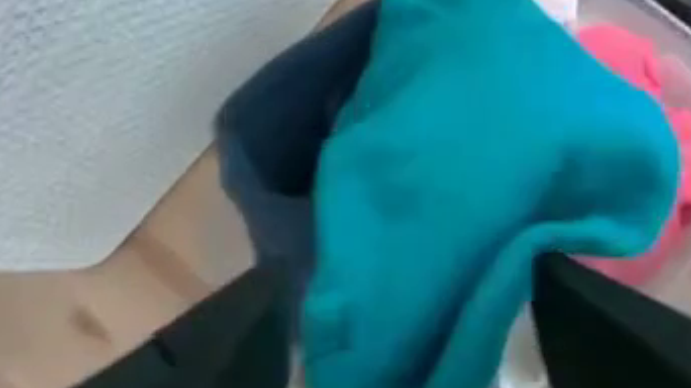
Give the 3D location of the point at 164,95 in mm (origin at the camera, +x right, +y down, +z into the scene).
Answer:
(-62, -34, 229)

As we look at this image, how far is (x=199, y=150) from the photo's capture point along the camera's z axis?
29.6 centimetres

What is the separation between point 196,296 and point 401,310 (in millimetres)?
178

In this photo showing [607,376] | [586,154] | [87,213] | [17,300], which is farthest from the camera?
[17,300]

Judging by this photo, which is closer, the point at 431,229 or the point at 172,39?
the point at 431,229

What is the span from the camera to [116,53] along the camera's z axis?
186 millimetres

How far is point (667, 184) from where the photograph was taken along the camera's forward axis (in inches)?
5.15

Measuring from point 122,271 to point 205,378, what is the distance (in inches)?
9.75

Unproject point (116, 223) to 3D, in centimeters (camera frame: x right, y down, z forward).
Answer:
(-9.4, 1.2, 27.4)

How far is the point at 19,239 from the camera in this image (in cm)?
21.4

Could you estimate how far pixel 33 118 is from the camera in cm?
17.5

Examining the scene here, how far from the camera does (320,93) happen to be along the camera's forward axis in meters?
0.206

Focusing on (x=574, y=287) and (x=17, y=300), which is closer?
(x=574, y=287)

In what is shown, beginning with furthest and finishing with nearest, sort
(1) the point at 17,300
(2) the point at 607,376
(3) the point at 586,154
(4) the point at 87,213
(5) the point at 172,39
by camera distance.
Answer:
1. (1) the point at 17,300
2. (4) the point at 87,213
3. (5) the point at 172,39
4. (3) the point at 586,154
5. (2) the point at 607,376

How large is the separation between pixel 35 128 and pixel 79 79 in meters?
0.018

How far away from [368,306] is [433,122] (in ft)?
0.134

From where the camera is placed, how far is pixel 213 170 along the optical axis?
304mm

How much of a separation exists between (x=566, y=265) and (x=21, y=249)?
185mm

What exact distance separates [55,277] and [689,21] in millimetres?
304

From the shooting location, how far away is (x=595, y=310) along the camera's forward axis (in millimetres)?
85

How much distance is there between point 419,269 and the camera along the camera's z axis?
13.3cm

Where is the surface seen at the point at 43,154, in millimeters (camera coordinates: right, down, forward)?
(-87, -11, 191)

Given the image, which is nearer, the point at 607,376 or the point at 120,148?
the point at 607,376
